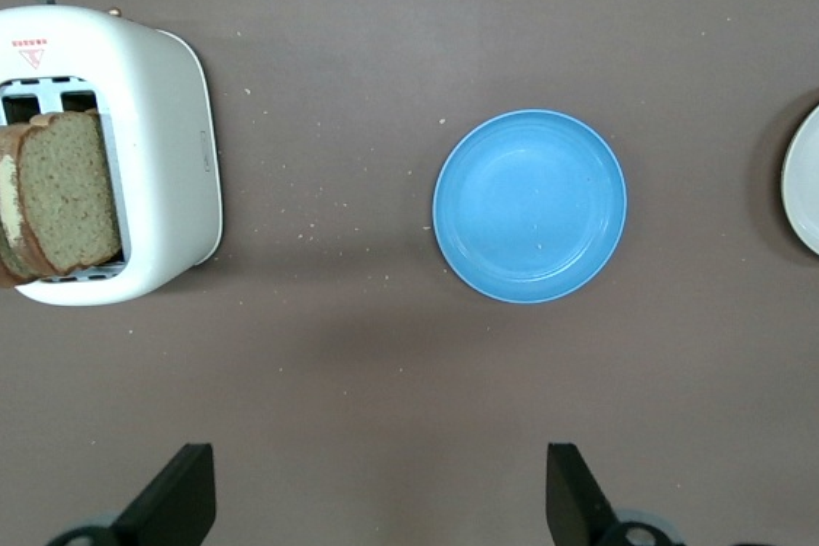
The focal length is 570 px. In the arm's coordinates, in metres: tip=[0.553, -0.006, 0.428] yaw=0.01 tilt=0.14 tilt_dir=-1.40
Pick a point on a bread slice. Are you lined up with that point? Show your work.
Bread slice: pixel (53, 185)
Spot straight below the gripper: (398, 206)
Error right in the image ≈ -0.226 m
Error up in the image ≈ 0.054 m
Image right, in the arm's axes = (cos(yaw), sin(yaw)) = (cos(0.01), sin(0.01)) = (1.000, 0.010)
Image up, in the arm's axes = (-sin(yaw), cos(yaw)) = (-0.010, 1.000)
Move = error right × image right + error up × image up = -0.226 × (1.000, 0.010) + 0.054 × (-0.010, 1.000) = (-0.227, 0.052) m
New position = tip + move = (0.553, -0.006) + (-0.227, 0.052) = (0.326, 0.046) m
Length of the move = √((-0.227)² + 0.052²) = 0.233 m
Lined up (within 0.02 m)? 0.233 ≥ 0.02, so no
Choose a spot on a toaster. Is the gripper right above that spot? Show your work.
Toaster: pixel (29, 60)
Spot straight below the gripper: (398, 206)
Error right in the image ≈ -0.256 m
Error up in the image ≈ 0.139 m
Image right, in the arm's axes = (cos(yaw), sin(yaw)) = (cos(0.01), sin(0.01)) = (1.000, 0.010)
Image up, in the arm's axes = (-sin(yaw), cos(yaw)) = (-0.010, 1.000)
Move = error right × image right + error up × image up = -0.256 × (1.000, 0.010) + 0.139 × (-0.010, 1.000) = (-0.257, 0.136) m
New position = tip + move = (0.553, -0.006) + (-0.257, 0.136) = (0.296, 0.130) m
Length of the move = √((-0.257)² + 0.136²) = 0.291 m
Lined up (within 0.02 m)? 0.291 ≥ 0.02, so no
